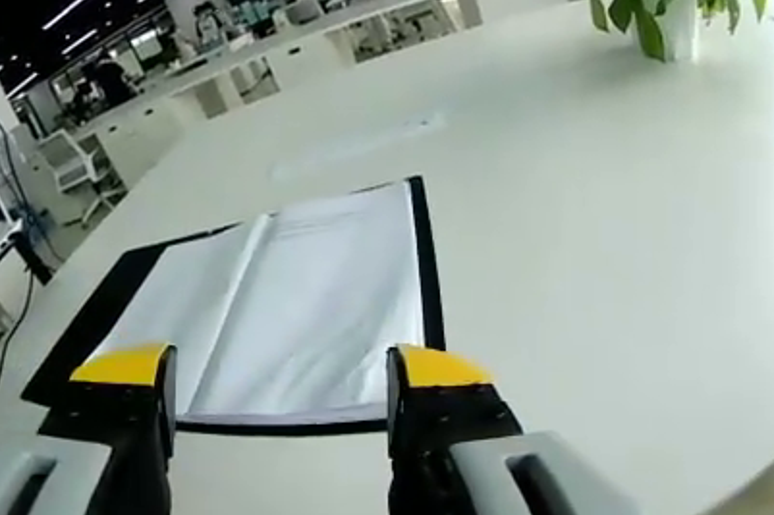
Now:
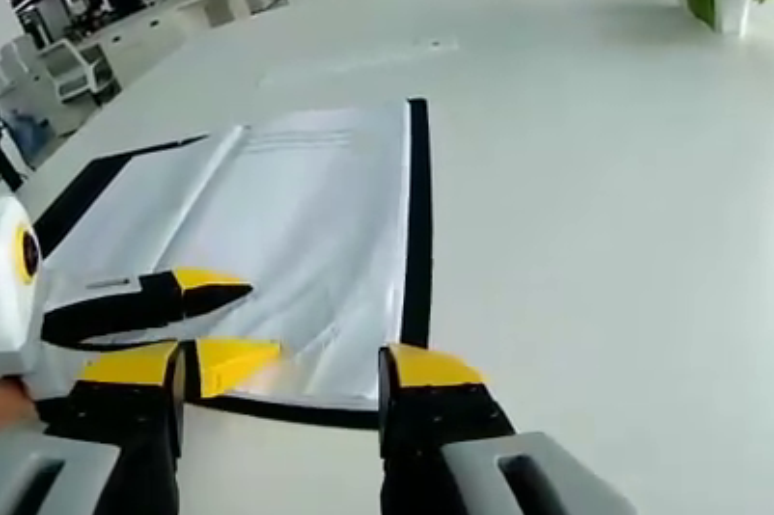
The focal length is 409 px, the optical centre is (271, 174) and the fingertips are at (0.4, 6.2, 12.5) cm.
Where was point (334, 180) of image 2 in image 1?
[355, 254]
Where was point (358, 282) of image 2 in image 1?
[383, 329]
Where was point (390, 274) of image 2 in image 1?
[409, 320]
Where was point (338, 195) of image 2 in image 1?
[360, 266]
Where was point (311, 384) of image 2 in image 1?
[342, 405]
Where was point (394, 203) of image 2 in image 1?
[406, 266]
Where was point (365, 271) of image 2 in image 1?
[388, 322]
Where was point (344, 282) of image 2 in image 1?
[373, 330]
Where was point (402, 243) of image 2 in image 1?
[417, 297]
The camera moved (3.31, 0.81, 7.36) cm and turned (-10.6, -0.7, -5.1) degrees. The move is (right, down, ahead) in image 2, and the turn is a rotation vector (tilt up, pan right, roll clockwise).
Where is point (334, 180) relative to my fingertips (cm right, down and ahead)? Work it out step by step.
Same point in image 1: (355, 254)
Lens distortion: too large to triangulate
Depth ≈ 31.6 cm
Right of the camera = (x - centre x) * depth / focal length = (334 - 271) * 31.6 / 409 = 4.9 cm
Down from the camera = (y - centre y) * depth / focal length = (180 - 174) * 31.6 / 409 = 0.5 cm
From the fingertips = (right, down, depth) - fingertips = (4.9, 0.5, 31.6) - (0.4, 6.2, 12.5) = (4.5, -5.7, 19.1) cm
If I closed now, would that point be between the fingertips? no
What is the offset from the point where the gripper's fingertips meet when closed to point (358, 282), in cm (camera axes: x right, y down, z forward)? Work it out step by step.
Same point in image 1: (383, 329)
Lens distortion: too large to triangulate
Depth ≈ 22.3 cm
Right of the camera ≈ 4.9 cm
Down from the camera ≈ 6.1 cm
From the fingertips = (right, down, depth) - fingertips = (4.9, 6.1, 22.3) - (0.4, 6.2, 12.5) = (4.5, -0.1, 9.8) cm
If I closed now, would that point be between the fingertips? no
